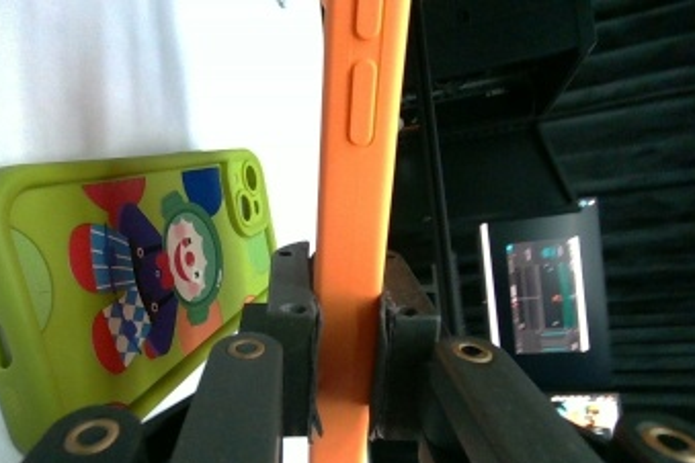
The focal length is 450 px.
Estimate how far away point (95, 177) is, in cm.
12.1
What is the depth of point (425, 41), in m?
1.064
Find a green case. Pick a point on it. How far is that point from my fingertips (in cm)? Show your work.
Where the fingertips would meet: pixel (323, 280), depth ~ 11.2 cm
Green case: pixel (111, 250), depth ~ 12.5 cm
Forward = object depth - fingertip depth = 12.5 - 11.2 = 1.3 cm
Right of the fingertips ~ -5.9 cm
Down from the fingertips ~ -0.7 cm
Distance = sqrt(forward**2 + right**2 + down**2) = sqrt(1.3**2 + (-5.9)**2 + (-0.7)**2) = 6.1 cm
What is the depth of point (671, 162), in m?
1.427
